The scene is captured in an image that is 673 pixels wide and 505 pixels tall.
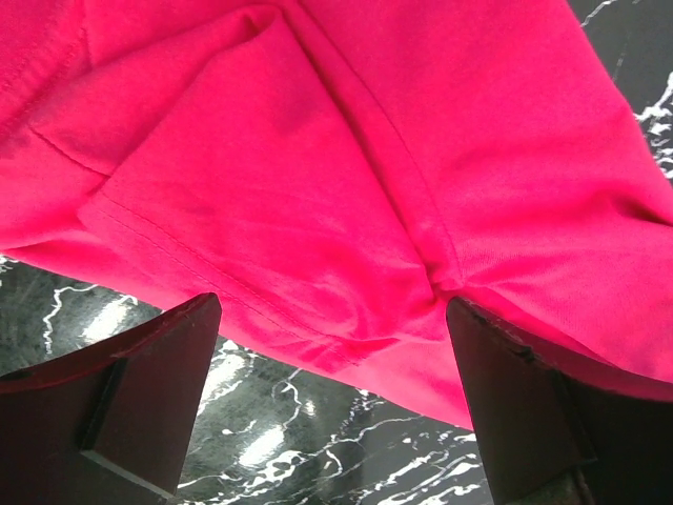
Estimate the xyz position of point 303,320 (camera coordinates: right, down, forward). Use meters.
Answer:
(-0.017, 0.031, 0.199)

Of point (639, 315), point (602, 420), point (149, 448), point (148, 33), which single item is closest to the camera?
point (602, 420)

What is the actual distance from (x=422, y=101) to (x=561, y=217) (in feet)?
0.318

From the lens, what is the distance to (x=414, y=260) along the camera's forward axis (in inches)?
7.80

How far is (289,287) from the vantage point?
0.189 metres

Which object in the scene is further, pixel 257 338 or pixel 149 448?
pixel 257 338

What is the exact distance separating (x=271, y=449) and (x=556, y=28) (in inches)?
11.69

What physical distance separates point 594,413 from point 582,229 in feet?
0.555

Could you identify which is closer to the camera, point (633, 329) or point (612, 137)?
point (612, 137)

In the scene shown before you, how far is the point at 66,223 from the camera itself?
0.510 feet

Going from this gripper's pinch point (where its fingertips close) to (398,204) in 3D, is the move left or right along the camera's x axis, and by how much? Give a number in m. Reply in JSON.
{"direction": "right", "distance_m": 0.029}

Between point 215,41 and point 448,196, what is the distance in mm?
114

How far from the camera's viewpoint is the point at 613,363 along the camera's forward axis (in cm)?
28.6

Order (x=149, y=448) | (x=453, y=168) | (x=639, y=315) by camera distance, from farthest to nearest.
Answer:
(x=639, y=315), (x=453, y=168), (x=149, y=448)

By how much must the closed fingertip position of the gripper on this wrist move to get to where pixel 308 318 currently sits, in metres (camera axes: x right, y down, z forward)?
(-0.012, 0.011, 0.049)

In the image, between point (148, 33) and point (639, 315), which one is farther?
point (639, 315)

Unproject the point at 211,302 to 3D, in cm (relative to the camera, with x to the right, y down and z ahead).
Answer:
(-4.4, 1.6, 14.3)

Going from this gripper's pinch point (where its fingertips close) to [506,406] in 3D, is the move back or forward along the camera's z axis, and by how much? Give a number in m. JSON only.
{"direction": "back", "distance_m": 0.047}

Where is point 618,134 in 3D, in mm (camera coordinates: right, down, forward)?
(125, -55, 181)

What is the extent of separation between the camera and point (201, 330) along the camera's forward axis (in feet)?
0.432

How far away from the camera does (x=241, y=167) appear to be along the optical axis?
159mm

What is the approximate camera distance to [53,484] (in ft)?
0.227

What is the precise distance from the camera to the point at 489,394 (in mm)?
114

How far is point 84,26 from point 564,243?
22.6 centimetres

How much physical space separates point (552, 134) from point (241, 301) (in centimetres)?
15.5

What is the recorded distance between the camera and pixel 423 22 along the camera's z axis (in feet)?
0.485

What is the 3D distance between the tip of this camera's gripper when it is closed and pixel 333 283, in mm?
44
